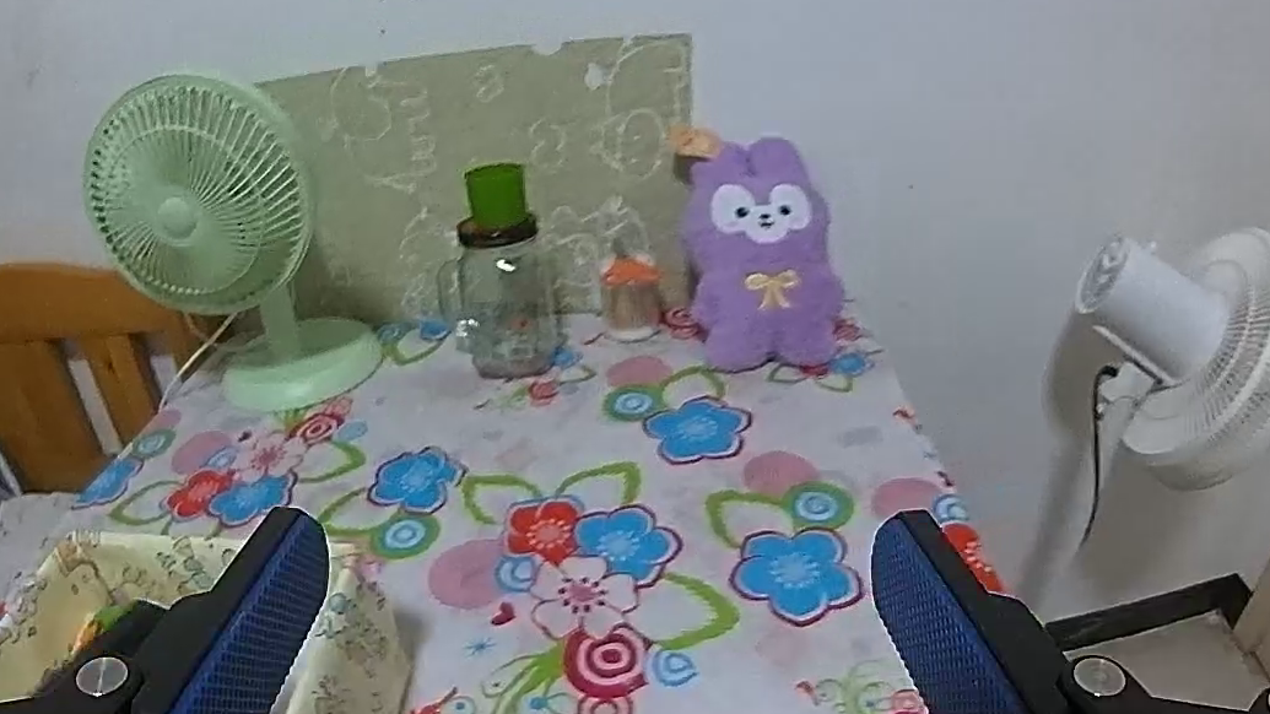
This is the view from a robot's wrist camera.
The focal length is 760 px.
To stop the white fan at (1220, 339) from being pushed sideways into the purple plush toy at (757, 217), which side of the white fan at (1220, 339) should a stopper go on, left or right, as the camera sees it?

left

Which would survive longer if the image were gradually cropped from the right: the purple plush toy at (757, 217) or the white fan at (1220, 339)?

the purple plush toy

